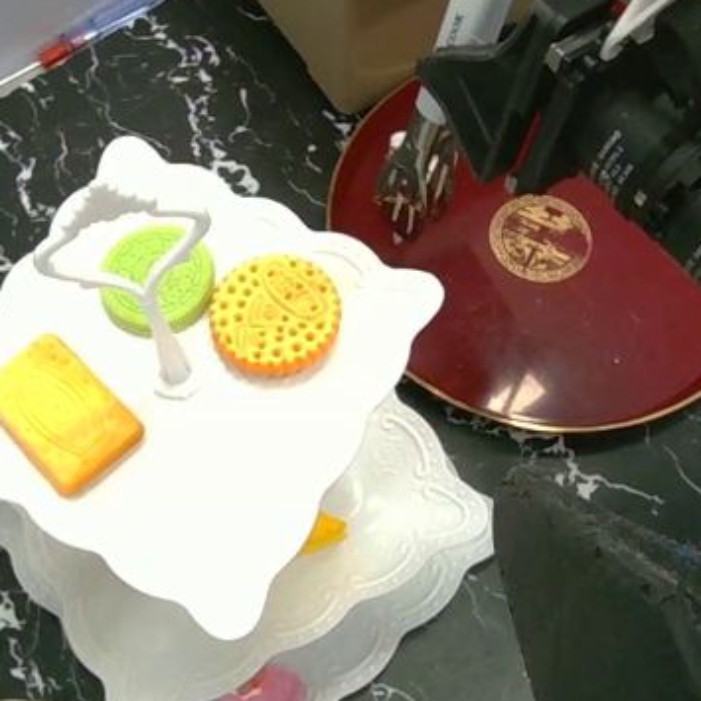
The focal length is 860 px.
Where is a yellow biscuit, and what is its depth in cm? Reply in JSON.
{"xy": [46, 395], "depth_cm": 30.3}
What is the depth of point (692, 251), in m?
0.334
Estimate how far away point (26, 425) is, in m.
0.299
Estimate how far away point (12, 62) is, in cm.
69.5
